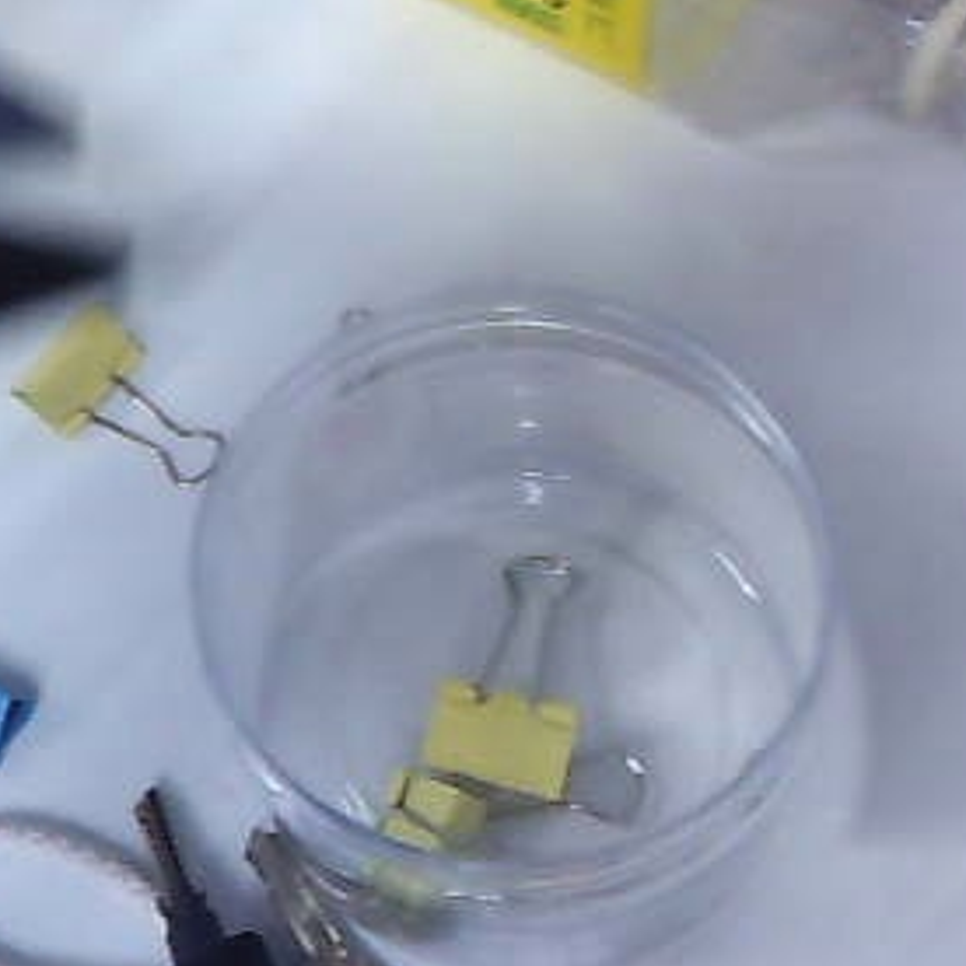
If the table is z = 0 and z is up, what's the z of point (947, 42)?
It's 3.9 centimetres up.
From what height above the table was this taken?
It's 28.7 centimetres up.
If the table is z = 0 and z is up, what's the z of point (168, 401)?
Its height is 0.0 centimetres.
